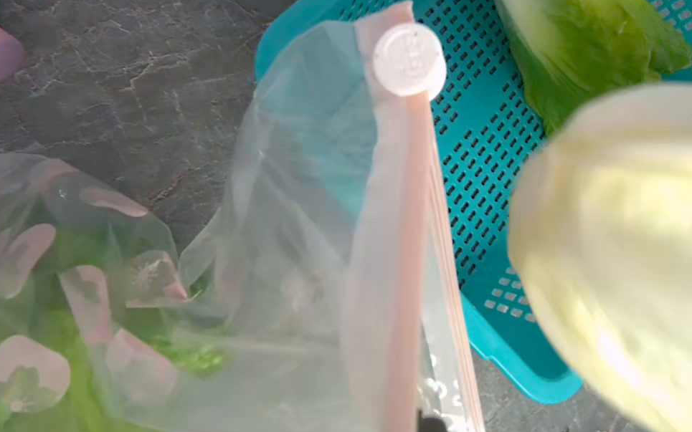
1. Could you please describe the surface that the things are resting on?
A grey, stone-like surface with veins.
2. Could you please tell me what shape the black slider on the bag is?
It's round, but white, not black.
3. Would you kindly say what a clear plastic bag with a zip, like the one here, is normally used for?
It is normally used to store food and keep it fresh.
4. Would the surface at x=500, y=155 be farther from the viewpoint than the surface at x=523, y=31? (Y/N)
Y.
